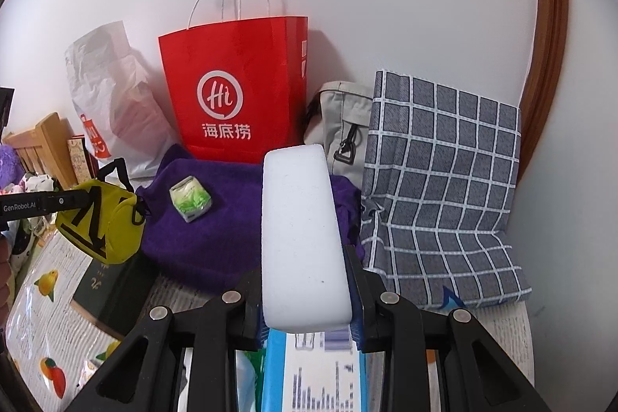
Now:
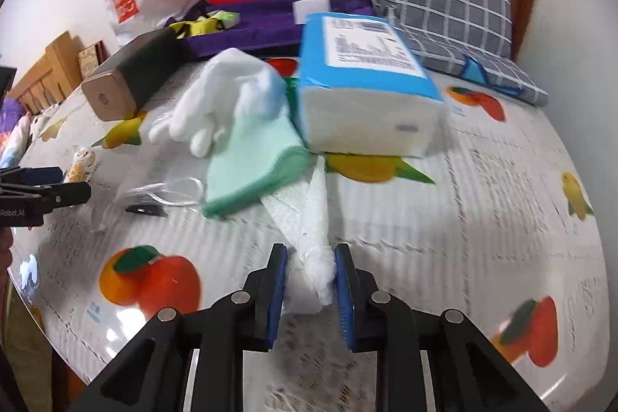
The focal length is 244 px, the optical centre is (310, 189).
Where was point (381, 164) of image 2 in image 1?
out of view
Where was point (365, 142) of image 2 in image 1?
out of view
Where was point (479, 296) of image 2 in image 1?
out of view
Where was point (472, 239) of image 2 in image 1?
out of view
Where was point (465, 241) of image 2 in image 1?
out of view
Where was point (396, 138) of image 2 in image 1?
out of view
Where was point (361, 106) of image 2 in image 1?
out of view
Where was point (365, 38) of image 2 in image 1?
[321, 374]
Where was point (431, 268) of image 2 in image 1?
out of view
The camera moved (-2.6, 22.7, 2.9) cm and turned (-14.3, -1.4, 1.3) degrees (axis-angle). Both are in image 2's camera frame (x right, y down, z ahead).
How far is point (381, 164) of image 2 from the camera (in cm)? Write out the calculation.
Same point in image 1: out of view, so can't triangulate
Estimated depth ≈ 16.3 cm
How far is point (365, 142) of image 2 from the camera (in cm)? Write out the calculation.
Same point in image 1: out of view, so can't triangulate
Estimated depth ≈ 15.7 cm
